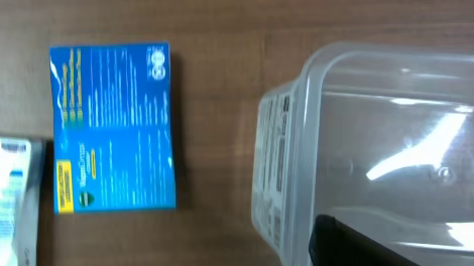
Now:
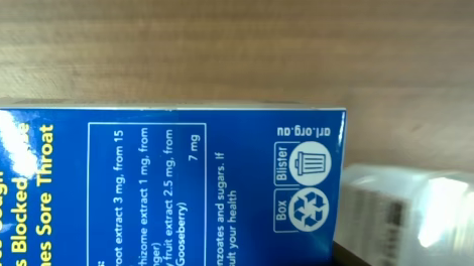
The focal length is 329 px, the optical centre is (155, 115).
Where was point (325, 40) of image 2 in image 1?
out of view
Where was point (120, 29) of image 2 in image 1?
out of view
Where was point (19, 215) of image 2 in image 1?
moved
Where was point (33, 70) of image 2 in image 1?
[19, 28]
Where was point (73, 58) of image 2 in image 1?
[50, 18]
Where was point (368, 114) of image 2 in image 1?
[284, 48]
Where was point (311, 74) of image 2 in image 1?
[238, 19]
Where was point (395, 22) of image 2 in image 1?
out of view
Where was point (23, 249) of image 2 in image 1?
moved
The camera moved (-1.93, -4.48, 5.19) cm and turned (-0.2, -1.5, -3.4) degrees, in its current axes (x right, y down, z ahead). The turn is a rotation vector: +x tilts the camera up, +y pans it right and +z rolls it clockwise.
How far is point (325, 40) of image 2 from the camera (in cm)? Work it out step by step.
Same point in image 1: out of view, so can't triangulate
Estimated depth ≈ 19.4 cm
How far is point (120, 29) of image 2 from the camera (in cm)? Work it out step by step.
Same point in image 1: out of view, so can't triangulate
Estimated depth ≈ 19.6 cm
